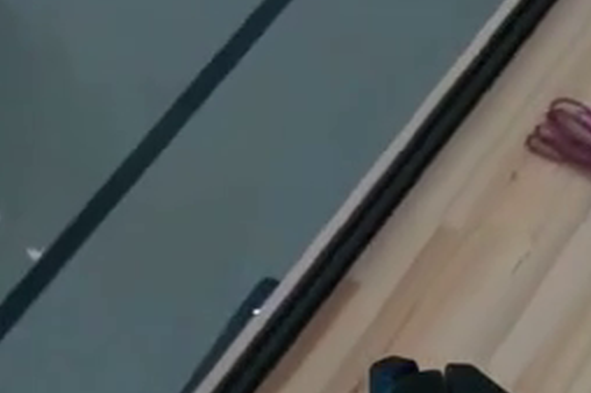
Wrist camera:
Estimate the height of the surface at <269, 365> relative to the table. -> 0.000 meters
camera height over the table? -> 0.521 meters
